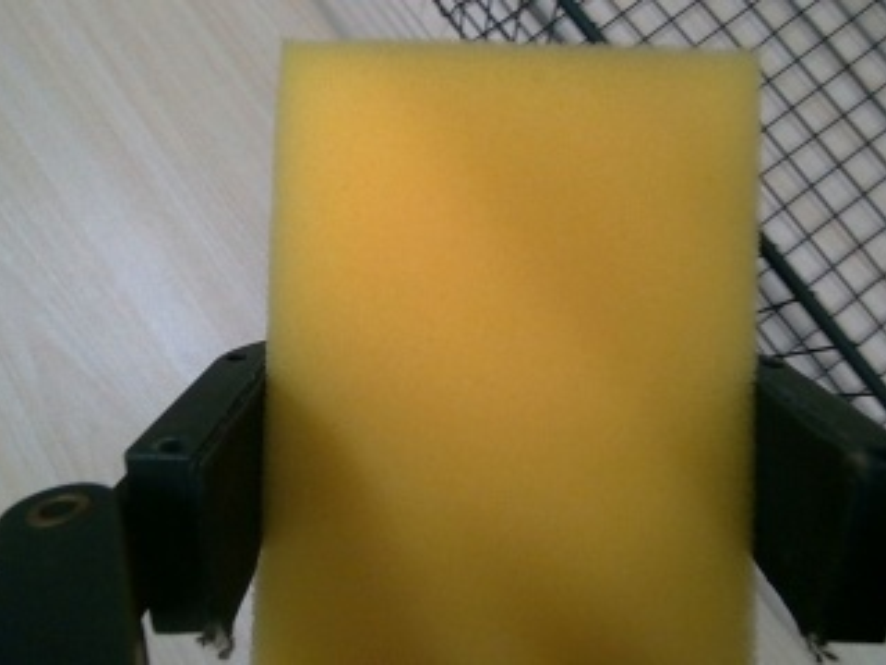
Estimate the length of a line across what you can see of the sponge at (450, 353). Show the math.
True size ≈ 6.6 cm
Endpoints: (269, 352), (754, 357)
Size in the image = √((754 - 269)² + (357 - 352)²) = 485 px
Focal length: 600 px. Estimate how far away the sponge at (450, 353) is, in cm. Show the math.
Depth = focal length × true size / size in the image = 600 × 6.6 / 485 = 8.2 cm
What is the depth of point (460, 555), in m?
0.080
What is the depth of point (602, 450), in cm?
8.0
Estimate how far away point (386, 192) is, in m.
0.080
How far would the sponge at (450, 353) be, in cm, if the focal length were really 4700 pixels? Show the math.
Depth = focal length × true size / size in the image = 4700 × 6.6 / 485 = 64.0 cm
